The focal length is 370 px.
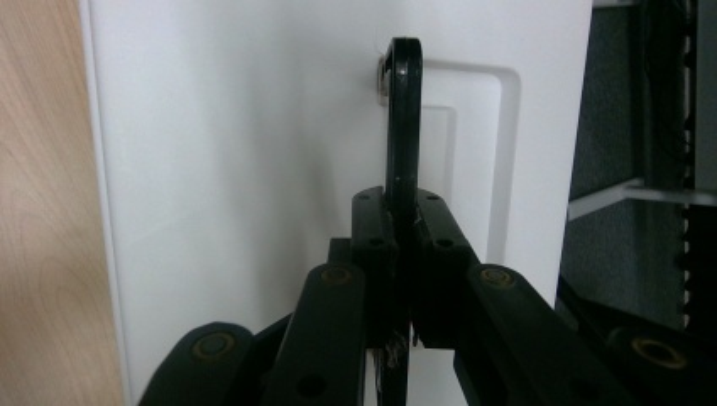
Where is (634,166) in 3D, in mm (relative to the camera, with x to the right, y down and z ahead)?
(1172, -156, 1535)

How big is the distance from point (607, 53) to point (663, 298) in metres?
1.285

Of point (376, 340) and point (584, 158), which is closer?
point (376, 340)

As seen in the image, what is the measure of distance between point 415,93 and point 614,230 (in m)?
1.834

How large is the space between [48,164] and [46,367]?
13.2 cm

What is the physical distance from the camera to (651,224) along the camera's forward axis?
1681mm

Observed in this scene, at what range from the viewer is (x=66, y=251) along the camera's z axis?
235 millimetres

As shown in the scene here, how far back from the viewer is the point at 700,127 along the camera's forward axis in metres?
1.269

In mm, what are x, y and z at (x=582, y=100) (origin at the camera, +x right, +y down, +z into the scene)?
(827, -377, 1336)

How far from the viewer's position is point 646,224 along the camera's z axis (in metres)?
1.662

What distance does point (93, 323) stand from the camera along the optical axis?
0.806ft

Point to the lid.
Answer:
(256, 170)

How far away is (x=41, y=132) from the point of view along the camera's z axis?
0.222 m

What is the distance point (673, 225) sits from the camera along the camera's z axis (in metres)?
1.770

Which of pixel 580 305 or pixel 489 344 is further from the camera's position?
pixel 580 305

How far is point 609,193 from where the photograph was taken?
56.58 inches

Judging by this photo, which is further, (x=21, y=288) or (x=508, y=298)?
(x=21, y=288)

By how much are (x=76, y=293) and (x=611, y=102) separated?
1.712 metres
